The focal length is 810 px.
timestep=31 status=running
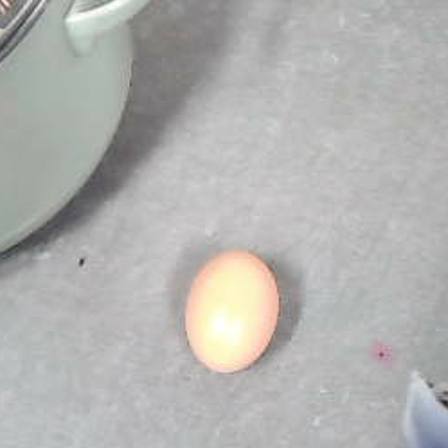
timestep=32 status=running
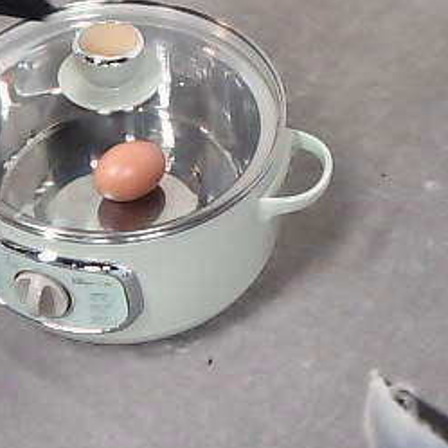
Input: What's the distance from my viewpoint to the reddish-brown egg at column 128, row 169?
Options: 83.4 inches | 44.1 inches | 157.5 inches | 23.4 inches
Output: 23.4 inches
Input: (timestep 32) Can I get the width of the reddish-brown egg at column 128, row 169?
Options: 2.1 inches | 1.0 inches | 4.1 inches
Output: 2.1 inches
